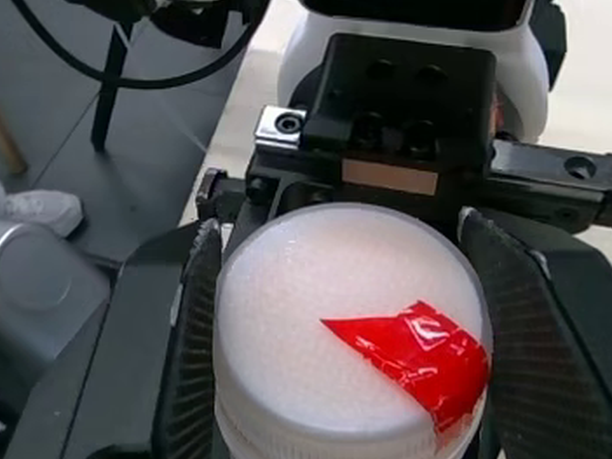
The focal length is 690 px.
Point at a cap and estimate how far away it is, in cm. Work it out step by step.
Position in the image: (344, 419)
Endpoints: (215, 361), (487, 361)
Apparent span = 487 - 215 = 272 px
True span: about 3.3 cm
Depth = focal length * true span / apparent span = 690 * 3.3 / 272 = 8.4 cm
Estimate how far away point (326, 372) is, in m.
0.08
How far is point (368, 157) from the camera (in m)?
0.13
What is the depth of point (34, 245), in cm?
46.1
